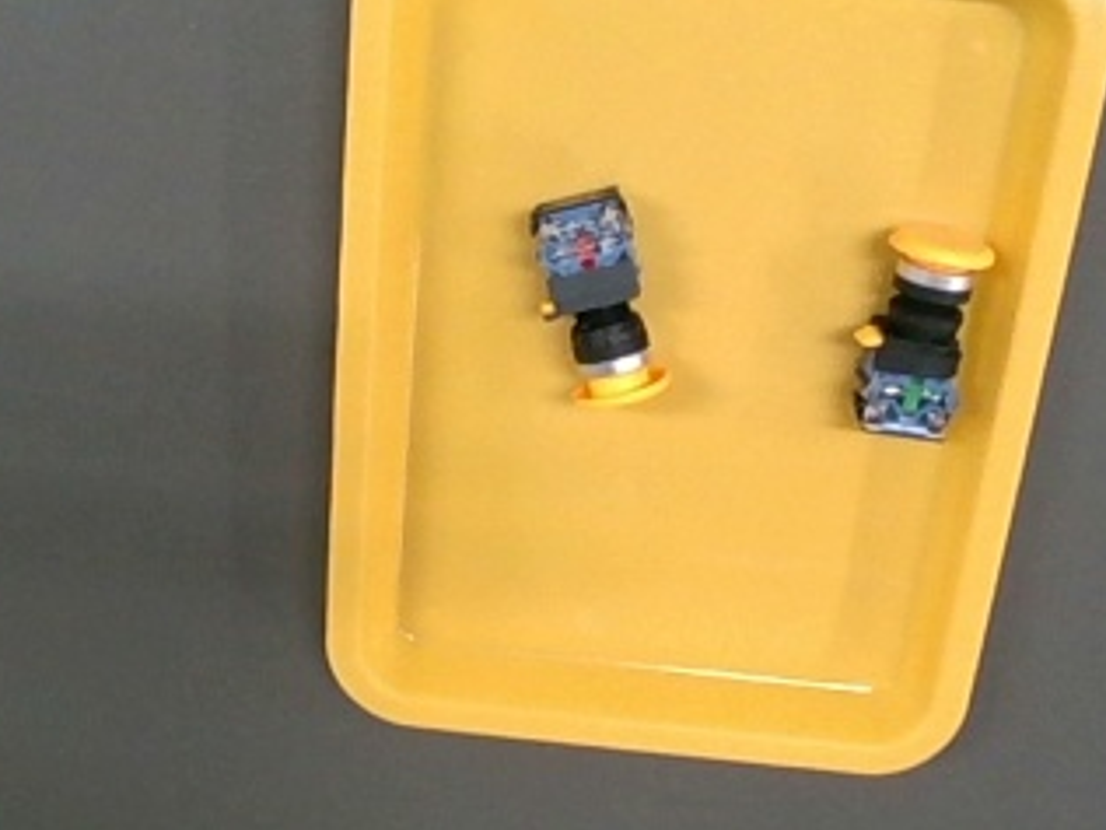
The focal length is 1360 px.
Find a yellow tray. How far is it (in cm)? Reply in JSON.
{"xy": [715, 569], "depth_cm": 57.2}
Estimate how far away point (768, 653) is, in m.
0.585
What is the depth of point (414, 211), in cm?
52.1
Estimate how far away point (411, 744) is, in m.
0.607
